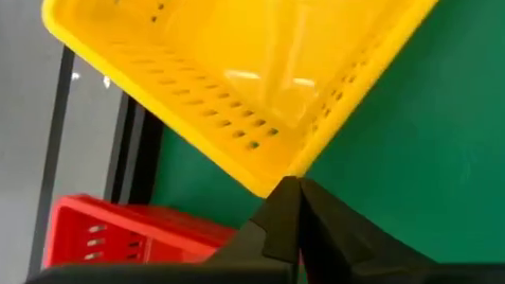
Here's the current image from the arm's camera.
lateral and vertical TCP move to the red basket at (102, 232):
Left 3.7 inches; down 1.9 inches
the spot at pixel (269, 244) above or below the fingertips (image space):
Below
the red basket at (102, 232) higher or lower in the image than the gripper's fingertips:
Lower
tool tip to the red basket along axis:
1.9 inches
